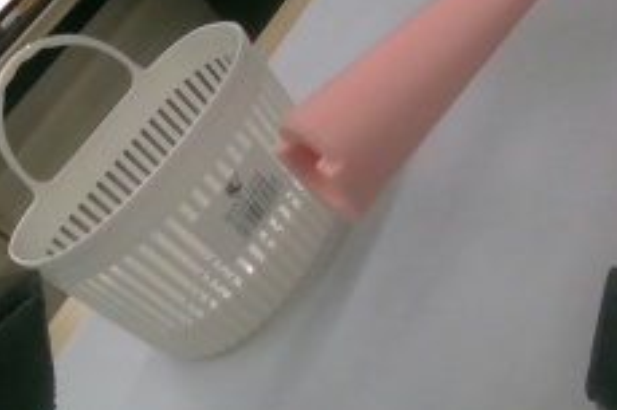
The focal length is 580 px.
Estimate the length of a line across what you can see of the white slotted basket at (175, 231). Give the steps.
Actual size ≈ 16.7 cm
Edge pixels: (151, 66), (192, 358)
Size in the image = sqrt((192 - 151)^2 + (358 - 66)^2) = 295 px
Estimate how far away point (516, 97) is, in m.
0.28
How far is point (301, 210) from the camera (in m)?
0.28
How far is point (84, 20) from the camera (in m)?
1.41
